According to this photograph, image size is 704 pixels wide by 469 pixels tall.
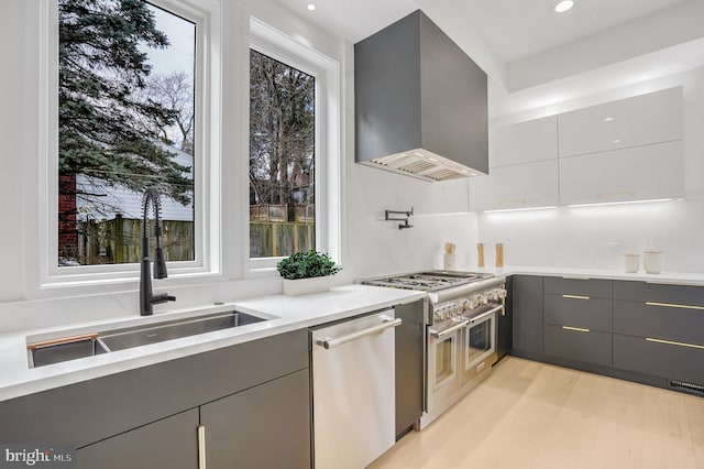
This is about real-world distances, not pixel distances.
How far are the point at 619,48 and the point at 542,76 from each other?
54 centimetres

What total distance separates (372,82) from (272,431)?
2.16 metres

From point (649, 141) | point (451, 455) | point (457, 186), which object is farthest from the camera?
point (457, 186)

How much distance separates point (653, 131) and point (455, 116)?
1.69 m

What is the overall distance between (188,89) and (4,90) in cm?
73

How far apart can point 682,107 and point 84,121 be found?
13.0 ft

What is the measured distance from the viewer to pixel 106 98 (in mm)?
1459

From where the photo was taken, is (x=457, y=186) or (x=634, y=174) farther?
(x=457, y=186)

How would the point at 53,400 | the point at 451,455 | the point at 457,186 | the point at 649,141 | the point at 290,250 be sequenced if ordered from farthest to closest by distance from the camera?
the point at 457,186 → the point at 649,141 → the point at 290,250 → the point at 451,455 → the point at 53,400

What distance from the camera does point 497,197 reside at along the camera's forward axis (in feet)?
11.4

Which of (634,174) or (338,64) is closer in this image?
(338,64)

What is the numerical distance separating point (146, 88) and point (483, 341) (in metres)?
2.78

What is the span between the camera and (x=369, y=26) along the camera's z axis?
2201 mm

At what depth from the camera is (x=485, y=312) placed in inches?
99.6

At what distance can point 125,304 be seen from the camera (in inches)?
54.0

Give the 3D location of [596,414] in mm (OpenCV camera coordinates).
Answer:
(1597, 1173, 2109)

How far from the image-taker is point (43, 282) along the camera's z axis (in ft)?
4.12

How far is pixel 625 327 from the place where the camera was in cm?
257

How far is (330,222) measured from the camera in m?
2.34

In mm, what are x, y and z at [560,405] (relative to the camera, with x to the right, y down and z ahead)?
(1437, 1179, 2229)

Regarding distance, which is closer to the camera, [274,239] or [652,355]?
[274,239]

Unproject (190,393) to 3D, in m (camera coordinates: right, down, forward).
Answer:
(-0.49, 0.48, 0.98)

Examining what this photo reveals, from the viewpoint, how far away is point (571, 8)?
93.3 inches
